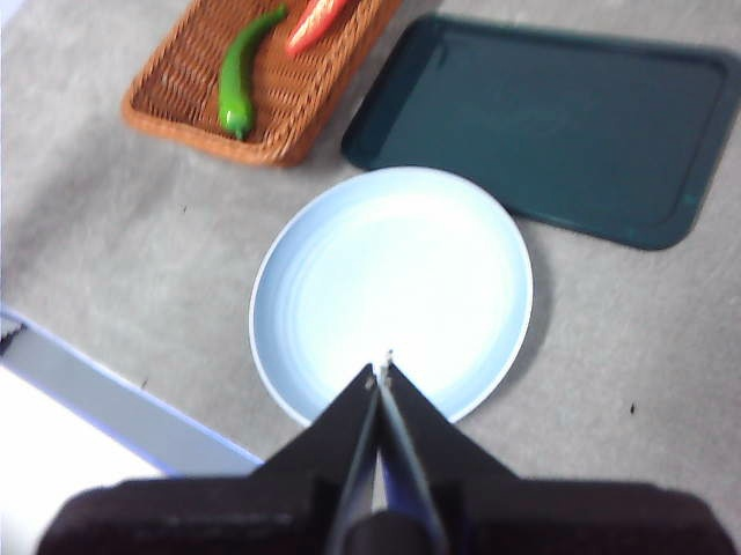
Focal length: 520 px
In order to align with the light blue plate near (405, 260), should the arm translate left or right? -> Hmm, right.
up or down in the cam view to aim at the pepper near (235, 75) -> Up, as the camera sees it.
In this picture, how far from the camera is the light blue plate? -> 38.7 cm.
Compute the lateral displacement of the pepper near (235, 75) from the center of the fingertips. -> Just about 13.1 cm to the left.
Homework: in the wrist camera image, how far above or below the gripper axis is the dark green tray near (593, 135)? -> Roughly 3.0 cm up.
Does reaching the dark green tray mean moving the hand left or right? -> My answer: right.
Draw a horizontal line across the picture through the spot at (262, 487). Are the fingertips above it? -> Yes.
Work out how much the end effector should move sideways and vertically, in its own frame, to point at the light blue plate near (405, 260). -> It's 1.9 cm to the right and 5.8 cm down.
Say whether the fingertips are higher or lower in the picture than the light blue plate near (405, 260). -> In the picture, the fingertips appear lower than the light blue plate near (405, 260).
